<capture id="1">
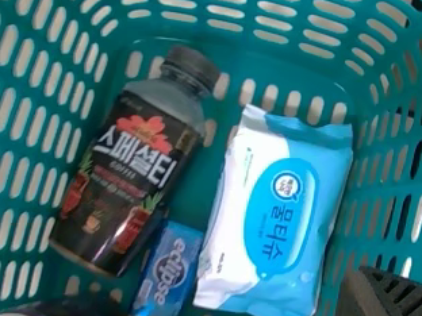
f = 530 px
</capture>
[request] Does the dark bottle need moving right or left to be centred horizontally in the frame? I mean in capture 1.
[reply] right
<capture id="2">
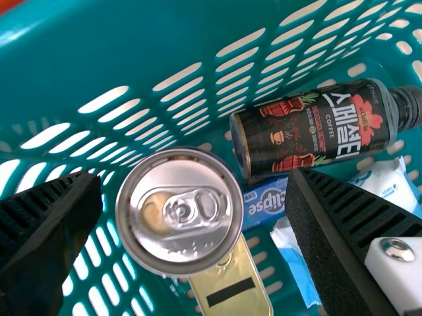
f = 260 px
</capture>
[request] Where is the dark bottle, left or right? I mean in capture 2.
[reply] right
